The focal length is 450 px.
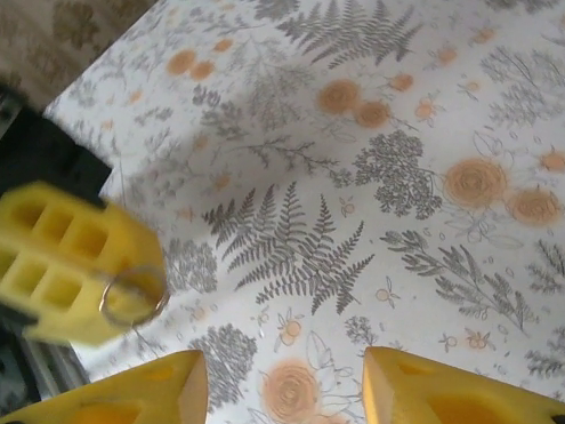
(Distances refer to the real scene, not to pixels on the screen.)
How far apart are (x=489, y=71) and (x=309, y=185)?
17.2cm

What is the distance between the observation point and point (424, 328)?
287 mm

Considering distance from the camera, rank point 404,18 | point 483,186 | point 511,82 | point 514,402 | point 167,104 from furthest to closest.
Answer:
1. point 167,104
2. point 404,18
3. point 511,82
4. point 483,186
5. point 514,402

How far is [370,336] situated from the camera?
0.297 meters

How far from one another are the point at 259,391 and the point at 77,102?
1.457 feet

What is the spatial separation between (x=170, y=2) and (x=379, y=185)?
16.73 inches

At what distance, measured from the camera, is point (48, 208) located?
0.152 metres

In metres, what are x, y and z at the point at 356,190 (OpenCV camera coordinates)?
(0.058, -0.017, 0.352)

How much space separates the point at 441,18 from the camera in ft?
1.314

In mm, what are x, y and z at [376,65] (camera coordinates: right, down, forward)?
(85, -133, 404)

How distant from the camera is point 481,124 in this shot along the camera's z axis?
0.337 meters

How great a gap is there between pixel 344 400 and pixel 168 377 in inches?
9.18

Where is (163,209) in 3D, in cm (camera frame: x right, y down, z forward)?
(-11.2, -0.2, 41.9)

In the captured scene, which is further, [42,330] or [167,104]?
[167,104]

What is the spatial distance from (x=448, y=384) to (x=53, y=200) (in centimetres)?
13.6

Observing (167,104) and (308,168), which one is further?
(167,104)

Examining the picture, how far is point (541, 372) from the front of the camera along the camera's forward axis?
25.3 centimetres

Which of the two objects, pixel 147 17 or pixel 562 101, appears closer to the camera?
pixel 562 101

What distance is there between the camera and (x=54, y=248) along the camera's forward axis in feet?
0.484

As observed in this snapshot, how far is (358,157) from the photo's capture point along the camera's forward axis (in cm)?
36.5

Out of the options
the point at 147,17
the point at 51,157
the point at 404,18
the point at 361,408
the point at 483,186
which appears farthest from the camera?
the point at 147,17

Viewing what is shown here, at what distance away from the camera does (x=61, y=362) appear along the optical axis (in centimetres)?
38.0

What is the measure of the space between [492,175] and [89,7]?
1.958 ft
